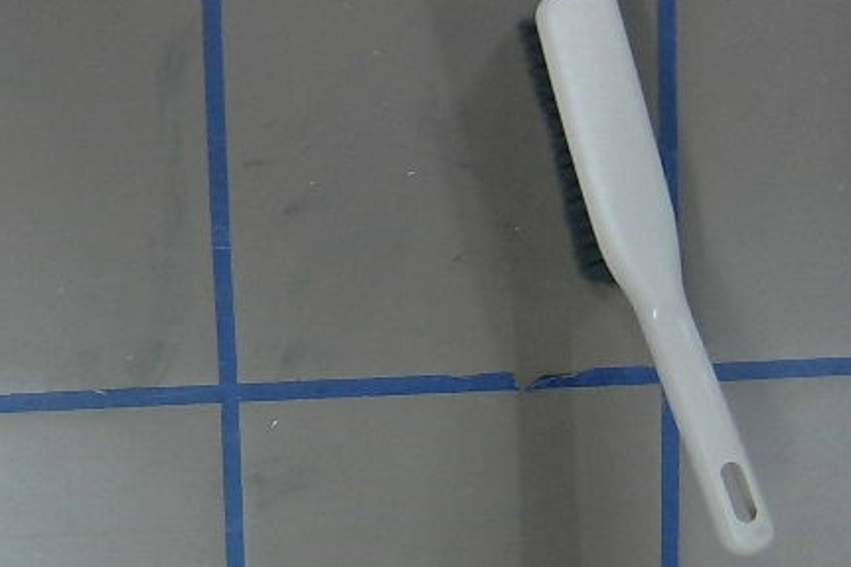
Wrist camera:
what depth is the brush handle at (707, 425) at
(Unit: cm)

42 cm.

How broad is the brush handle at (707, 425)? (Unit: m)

0.02 m.

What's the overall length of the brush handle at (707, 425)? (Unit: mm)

121 mm.

